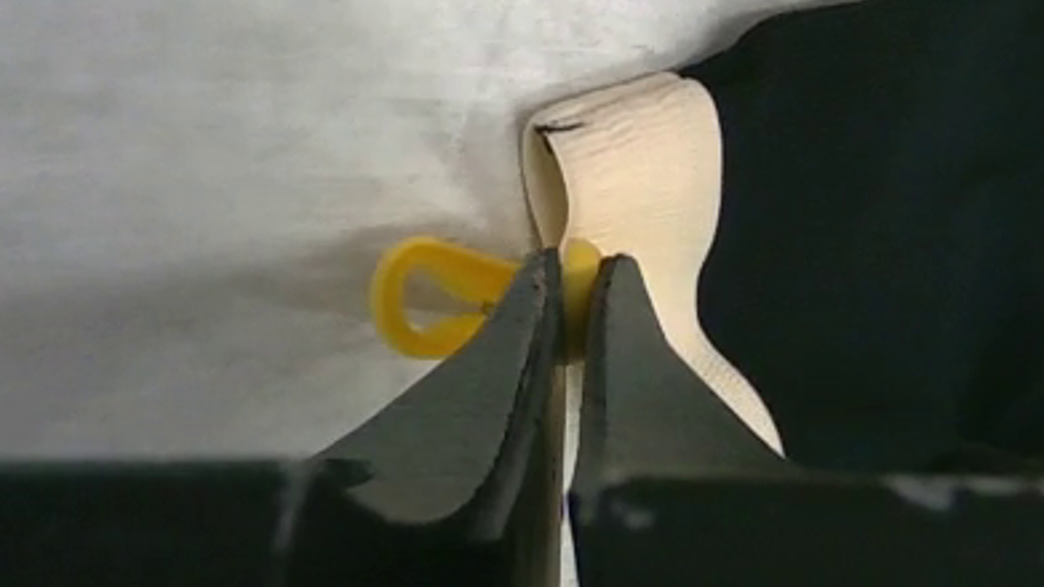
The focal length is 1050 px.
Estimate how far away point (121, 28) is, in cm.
13.1
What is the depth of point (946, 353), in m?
0.281
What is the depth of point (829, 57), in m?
0.227
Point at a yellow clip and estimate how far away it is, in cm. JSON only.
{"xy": [476, 276], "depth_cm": 17.2}
